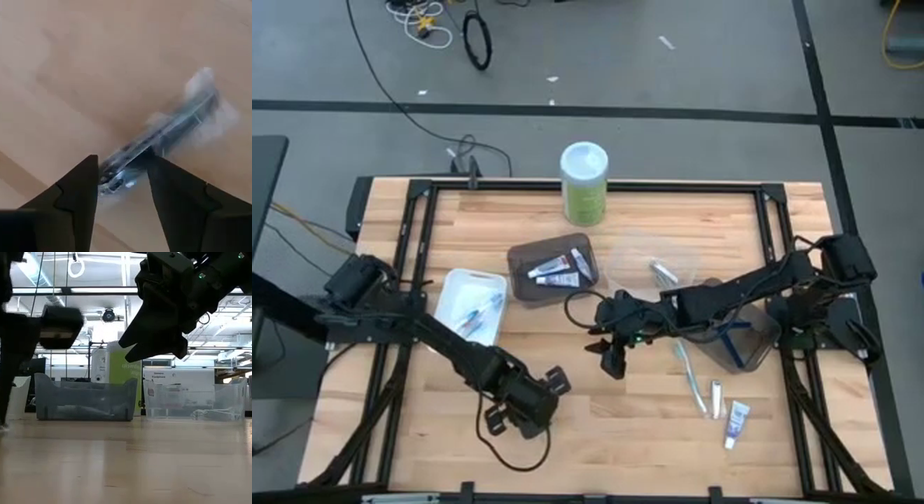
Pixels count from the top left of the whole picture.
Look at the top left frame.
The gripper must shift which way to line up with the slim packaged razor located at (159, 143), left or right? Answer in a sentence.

To line up with the slim packaged razor located at (159, 143), the gripper must shift right.

